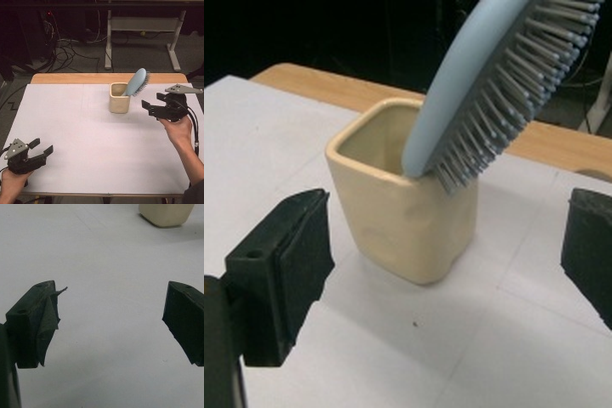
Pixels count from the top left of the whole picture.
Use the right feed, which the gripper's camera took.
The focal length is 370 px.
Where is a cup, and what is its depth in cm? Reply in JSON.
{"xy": [412, 211], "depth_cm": 21.5}
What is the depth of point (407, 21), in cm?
148.0
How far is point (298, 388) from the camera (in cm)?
23.5
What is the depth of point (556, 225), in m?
0.307
